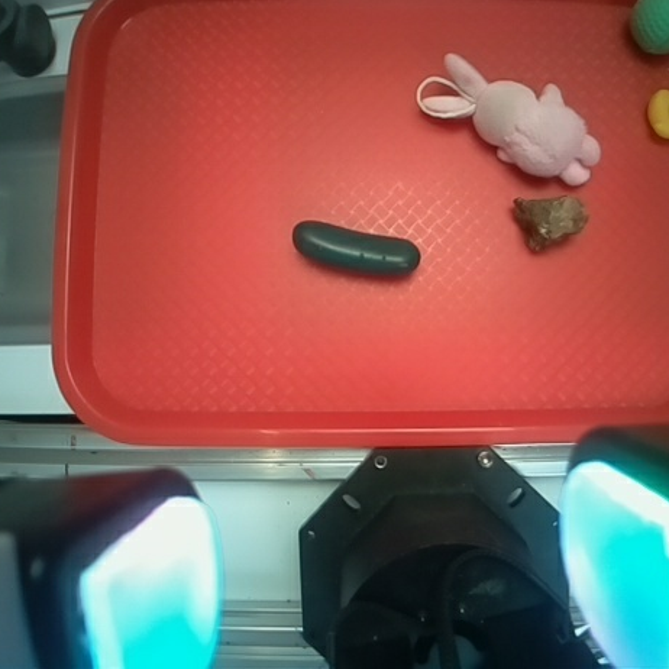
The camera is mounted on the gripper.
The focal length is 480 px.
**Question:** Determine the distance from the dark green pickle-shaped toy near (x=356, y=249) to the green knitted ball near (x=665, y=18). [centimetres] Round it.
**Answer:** about 24 cm

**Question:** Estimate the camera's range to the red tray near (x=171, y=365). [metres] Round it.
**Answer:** about 0.28 m

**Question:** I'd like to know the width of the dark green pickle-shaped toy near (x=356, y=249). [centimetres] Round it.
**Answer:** about 2 cm

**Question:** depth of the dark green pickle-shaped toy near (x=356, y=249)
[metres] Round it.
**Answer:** about 0.27 m

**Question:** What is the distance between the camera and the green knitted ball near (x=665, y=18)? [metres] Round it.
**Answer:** about 0.27 m

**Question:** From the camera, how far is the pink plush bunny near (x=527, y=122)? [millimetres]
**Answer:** about 267 mm

